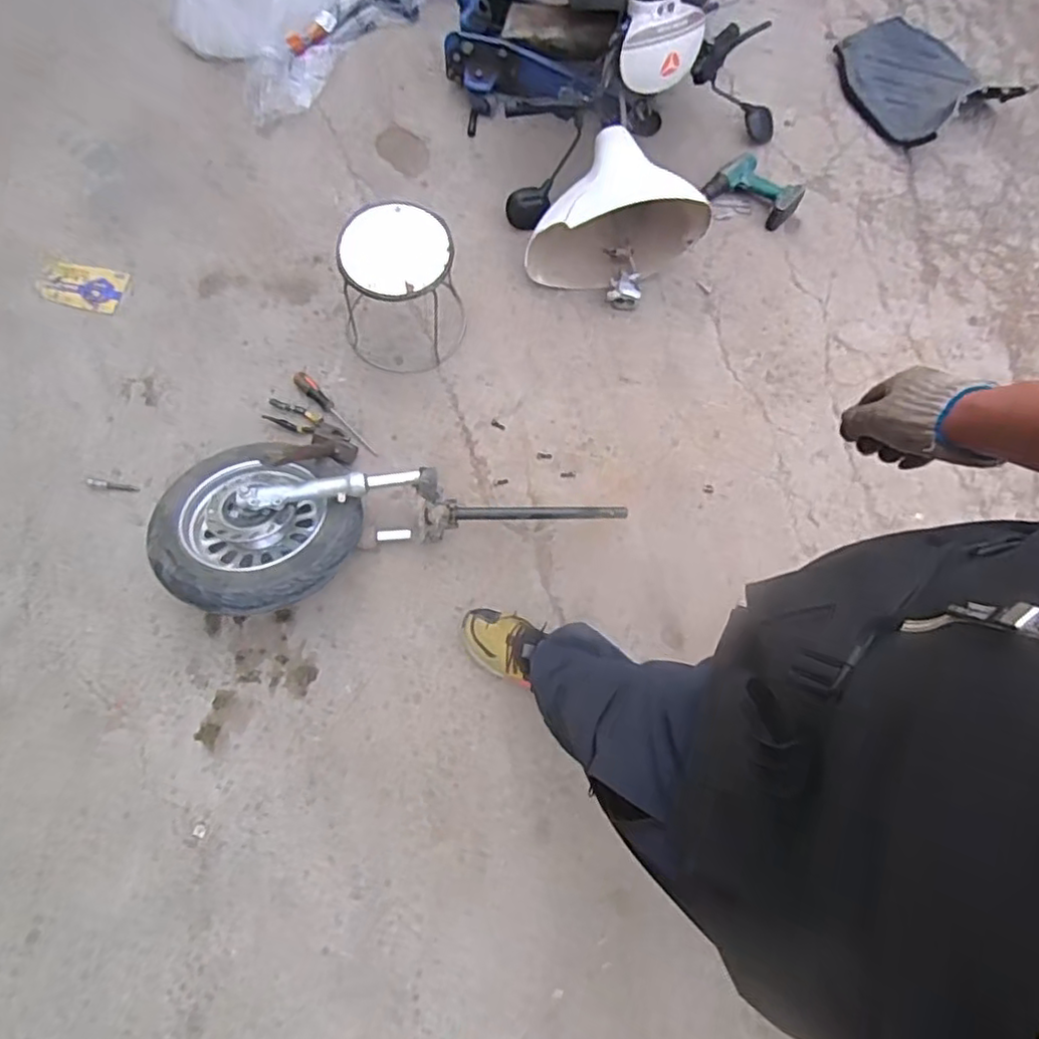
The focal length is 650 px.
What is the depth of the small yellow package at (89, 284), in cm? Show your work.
Edge pixels: (39, 278), (124, 296)
Physical size parallel to the image plane ≈ 20.3 cm
Apparent size = √((124 - 39)² + (296 - 278)²) = 87 px
Depth = focal length · physical size / apparent size = 650 · 20.3 / 87 = 151.7 cm
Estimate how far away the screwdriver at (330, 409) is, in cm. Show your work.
Edge pixels: (293, 377), (376, 453)
Physical size parallel to the image plane ≈ 23.8 cm
Apparent size = √((376 - 293)² + (453 - 377)²) = 113 px
Depth = focal length · physical size / apparent size = 650 · 23.8 / 113 = 136.9 cm
